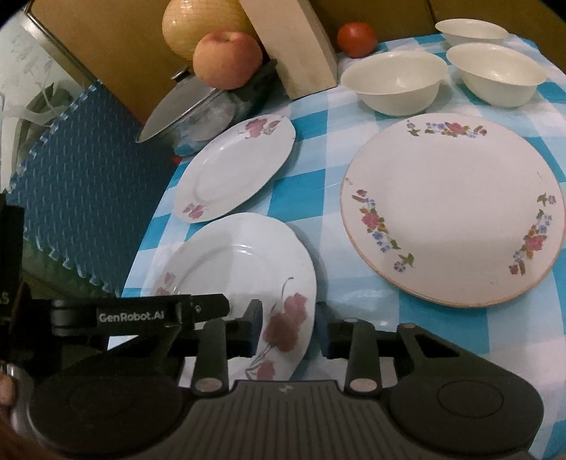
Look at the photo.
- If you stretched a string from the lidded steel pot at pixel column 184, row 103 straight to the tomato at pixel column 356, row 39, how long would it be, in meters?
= 0.291
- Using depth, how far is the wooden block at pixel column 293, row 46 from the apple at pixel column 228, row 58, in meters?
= 0.104
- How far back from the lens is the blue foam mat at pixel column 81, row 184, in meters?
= 0.514
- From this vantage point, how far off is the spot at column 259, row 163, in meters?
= 0.277
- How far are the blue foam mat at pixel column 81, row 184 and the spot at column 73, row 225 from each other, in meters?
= 0.107
